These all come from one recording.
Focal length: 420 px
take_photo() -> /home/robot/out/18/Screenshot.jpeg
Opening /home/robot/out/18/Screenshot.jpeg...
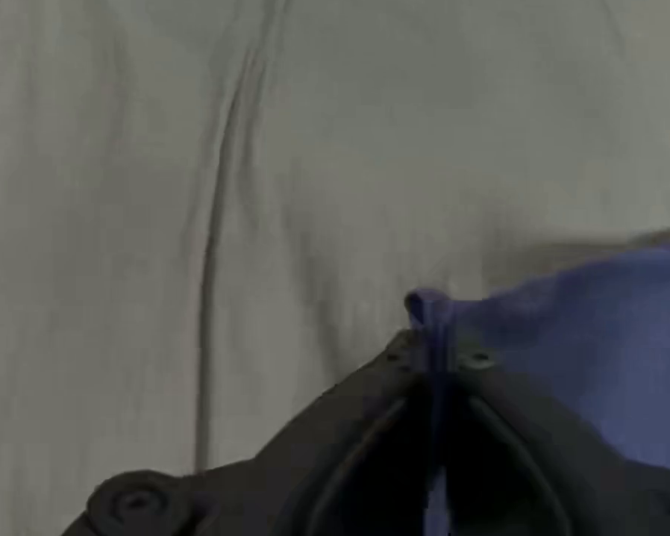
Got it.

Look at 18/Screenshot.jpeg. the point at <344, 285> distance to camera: 20.5 cm
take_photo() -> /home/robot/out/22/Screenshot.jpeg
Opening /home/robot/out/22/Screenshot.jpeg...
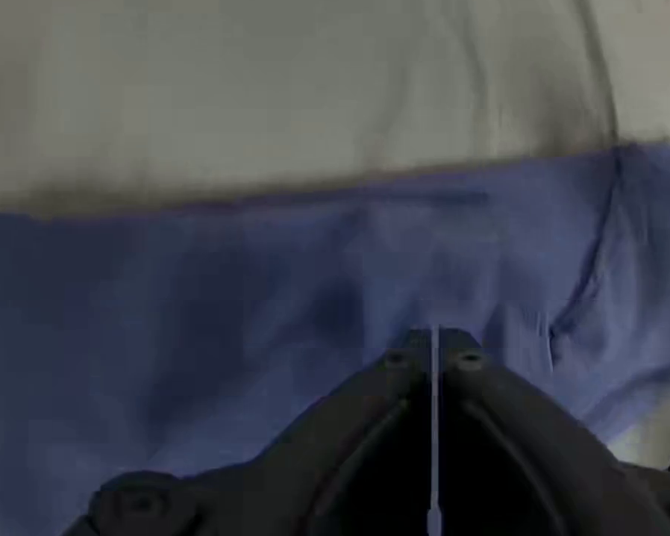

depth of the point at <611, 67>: 24.9 cm
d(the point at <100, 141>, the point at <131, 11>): 5.9 cm
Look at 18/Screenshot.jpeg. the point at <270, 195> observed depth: 22.0 cm
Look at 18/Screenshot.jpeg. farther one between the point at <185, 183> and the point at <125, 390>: the point at <185, 183>
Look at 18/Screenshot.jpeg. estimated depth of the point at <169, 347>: 19.9 cm
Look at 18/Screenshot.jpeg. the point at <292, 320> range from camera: 20.1 cm
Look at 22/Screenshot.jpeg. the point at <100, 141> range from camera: 13.6 cm
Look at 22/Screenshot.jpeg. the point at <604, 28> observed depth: 25.8 cm
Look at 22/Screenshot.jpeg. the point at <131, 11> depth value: 14.3 cm
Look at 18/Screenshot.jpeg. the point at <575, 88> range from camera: 23.6 cm
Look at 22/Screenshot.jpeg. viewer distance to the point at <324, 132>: 16.5 cm
